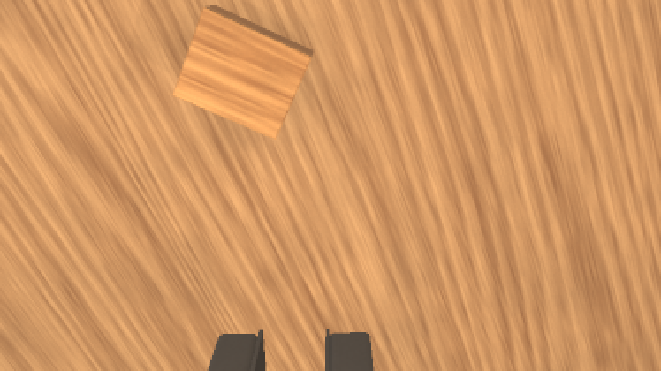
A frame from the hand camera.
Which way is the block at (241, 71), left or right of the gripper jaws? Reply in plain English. My answer: left.
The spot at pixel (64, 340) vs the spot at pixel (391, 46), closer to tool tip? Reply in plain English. Should be the spot at pixel (391, 46).
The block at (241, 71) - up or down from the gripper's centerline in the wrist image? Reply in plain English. The answer is up.
